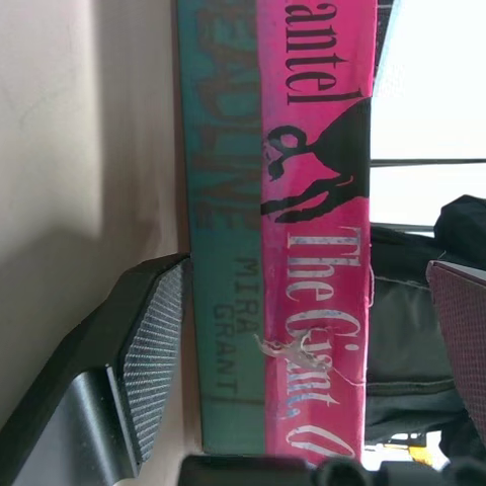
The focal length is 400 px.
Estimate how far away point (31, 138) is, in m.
0.068
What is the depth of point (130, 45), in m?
0.099
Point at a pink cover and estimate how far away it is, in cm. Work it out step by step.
Position in the image: (317, 45)
Opposite edges: (262, 231), (369, 231)
Size in pixels = 369 − 262 = 107 px
Real size ≈ 3.0 cm
Distance = focal length × real size ÷ size in pixels = 400 × 3.0 ÷ 107 = 11.2 cm
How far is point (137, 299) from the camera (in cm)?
7.6
